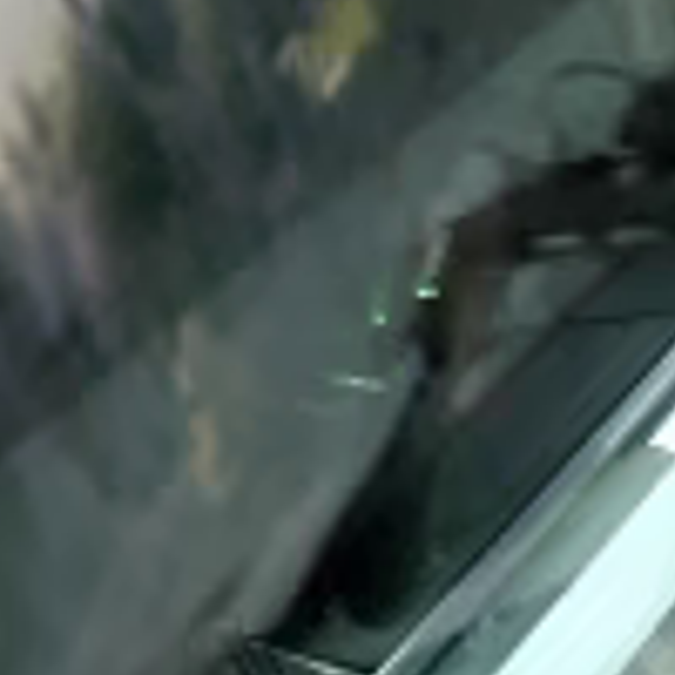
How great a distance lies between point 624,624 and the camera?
57.7 centimetres

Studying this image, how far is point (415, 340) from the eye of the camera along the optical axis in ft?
1.704

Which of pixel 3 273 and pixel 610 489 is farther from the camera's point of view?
pixel 610 489

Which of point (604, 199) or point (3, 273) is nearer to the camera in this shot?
point (3, 273)

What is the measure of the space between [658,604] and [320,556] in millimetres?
161

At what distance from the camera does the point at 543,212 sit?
1.846 ft

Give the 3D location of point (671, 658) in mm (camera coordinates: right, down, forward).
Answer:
(126, 120, 601)

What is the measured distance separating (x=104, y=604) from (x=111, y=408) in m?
0.053

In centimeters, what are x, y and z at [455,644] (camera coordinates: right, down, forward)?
(4.0, 10.4, 54.2)

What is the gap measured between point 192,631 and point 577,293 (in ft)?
0.661

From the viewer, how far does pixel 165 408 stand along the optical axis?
1.473 feet

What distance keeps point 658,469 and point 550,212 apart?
0.354 feet

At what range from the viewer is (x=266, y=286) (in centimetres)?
47.5

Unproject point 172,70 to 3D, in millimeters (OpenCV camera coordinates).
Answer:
(-45, -72, 450)

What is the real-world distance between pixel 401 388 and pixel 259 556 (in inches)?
3.09

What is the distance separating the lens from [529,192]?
21.98 inches

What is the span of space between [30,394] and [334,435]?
4.24 inches

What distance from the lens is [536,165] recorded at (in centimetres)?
56.0

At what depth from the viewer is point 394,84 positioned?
0.511 metres

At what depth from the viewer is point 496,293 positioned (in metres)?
0.547
